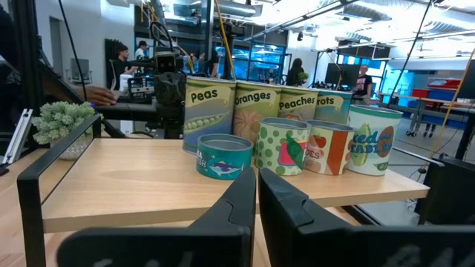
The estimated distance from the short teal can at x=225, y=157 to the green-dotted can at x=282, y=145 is 70 millimetres.
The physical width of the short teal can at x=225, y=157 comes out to 59 millimetres.
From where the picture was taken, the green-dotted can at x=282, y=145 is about 275 millimetres away.
